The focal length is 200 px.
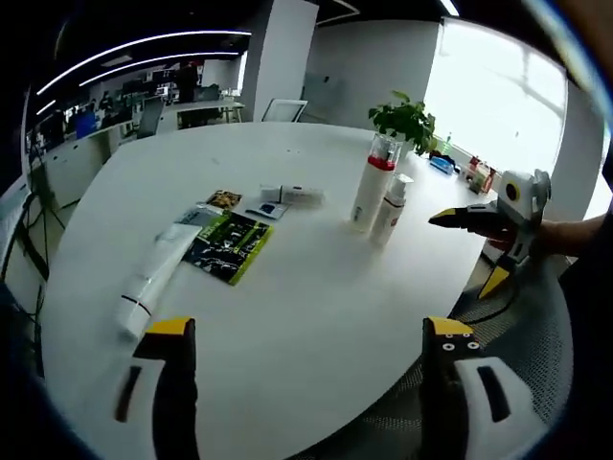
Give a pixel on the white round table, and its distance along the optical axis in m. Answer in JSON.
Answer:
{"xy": [306, 287], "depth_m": 0.239}

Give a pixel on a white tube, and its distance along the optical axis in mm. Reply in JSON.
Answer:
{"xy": [153, 283], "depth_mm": 172}

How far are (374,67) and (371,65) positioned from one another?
63mm

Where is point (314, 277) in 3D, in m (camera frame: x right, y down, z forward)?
(0.006, 0.061, 0.254)

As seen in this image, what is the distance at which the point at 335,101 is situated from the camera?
2.80 metres

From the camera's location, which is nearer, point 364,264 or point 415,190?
point 364,264

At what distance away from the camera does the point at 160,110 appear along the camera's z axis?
121.9 cm

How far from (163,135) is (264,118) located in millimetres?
625

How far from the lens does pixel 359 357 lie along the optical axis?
175 millimetres

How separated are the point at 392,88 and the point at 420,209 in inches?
99.89

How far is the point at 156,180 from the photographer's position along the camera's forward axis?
14.85 inches

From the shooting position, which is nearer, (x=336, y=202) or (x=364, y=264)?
(x=364, y=264)

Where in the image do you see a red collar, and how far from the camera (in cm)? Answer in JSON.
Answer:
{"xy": [380, 163], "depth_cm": 27.3}

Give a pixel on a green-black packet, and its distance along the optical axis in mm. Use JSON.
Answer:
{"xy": [230, 247], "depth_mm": 263}

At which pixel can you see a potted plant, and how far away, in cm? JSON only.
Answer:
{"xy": [407, 120], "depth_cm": 77.8}

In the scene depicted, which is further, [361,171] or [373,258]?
[361,171]

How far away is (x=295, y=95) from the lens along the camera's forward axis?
101.00 inches

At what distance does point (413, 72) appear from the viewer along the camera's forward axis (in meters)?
1.72

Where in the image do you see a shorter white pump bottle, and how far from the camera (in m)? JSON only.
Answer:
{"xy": [391, 208], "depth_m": 0.275}

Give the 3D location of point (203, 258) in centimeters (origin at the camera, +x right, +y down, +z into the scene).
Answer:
(-14.1, 3.8, 24.0)

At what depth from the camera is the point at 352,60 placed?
2.27 metres

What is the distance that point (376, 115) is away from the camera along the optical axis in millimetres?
901

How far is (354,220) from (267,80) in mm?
2804
